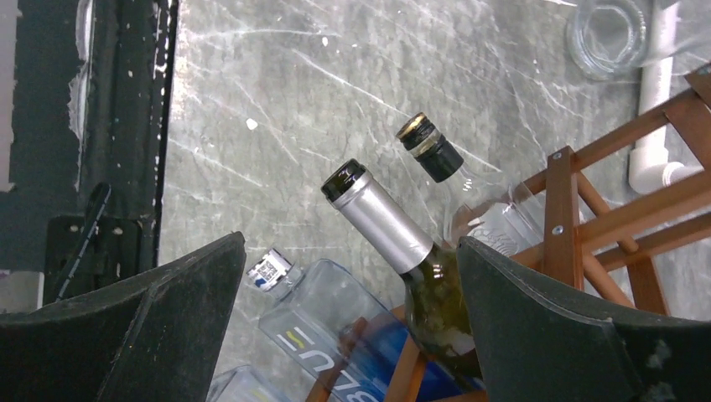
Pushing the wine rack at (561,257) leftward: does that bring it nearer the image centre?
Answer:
Yes.
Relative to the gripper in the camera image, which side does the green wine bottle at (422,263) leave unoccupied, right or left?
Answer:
Left.
